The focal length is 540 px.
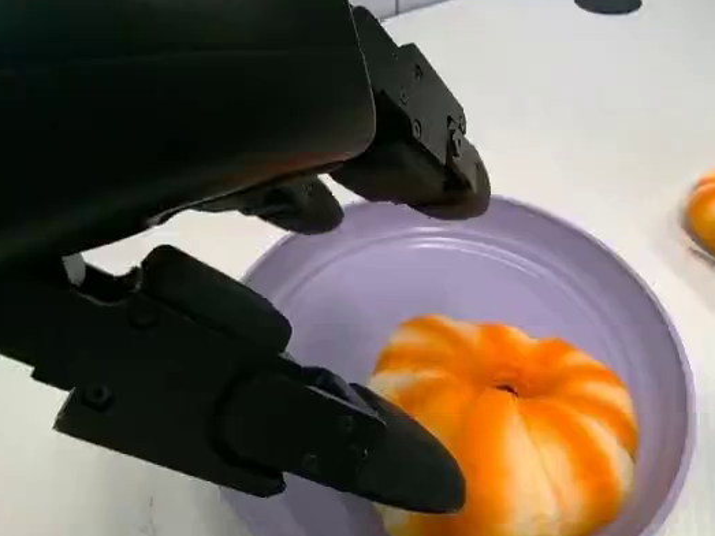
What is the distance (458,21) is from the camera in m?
0.466

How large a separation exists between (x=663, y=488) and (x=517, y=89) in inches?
11.72

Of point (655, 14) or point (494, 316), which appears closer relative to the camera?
point (494, 316)

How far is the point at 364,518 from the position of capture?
0.204m

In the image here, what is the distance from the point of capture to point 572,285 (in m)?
0.263

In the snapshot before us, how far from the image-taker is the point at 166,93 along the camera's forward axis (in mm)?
64

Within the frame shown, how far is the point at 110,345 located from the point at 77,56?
0.130 ft

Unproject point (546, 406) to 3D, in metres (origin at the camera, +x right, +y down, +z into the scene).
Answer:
(0.065, 0.048, 0.182)

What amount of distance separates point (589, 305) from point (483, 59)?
9.82 inches

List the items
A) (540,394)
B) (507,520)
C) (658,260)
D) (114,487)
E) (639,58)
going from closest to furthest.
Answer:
(507,520)
(540,394)
(114,487)
(658,260)
(639,58)

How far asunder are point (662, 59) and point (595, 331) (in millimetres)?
274

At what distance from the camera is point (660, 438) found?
0.201 metres

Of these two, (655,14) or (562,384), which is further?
(655,14)

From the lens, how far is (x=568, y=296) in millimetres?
261

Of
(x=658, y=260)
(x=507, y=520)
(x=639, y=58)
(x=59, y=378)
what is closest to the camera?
(x=59, y=378)

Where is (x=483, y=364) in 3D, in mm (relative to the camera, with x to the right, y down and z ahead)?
(50, 39, 212)

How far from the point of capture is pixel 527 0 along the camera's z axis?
0.483 metres

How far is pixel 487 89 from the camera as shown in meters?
0.396

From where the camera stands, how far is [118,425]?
0.081m

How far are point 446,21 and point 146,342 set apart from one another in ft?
1.510

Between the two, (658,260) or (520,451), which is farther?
(658,260)

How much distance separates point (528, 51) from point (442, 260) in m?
0.238

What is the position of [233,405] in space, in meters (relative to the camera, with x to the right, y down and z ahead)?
(-0.020, 0.022, 0.087)
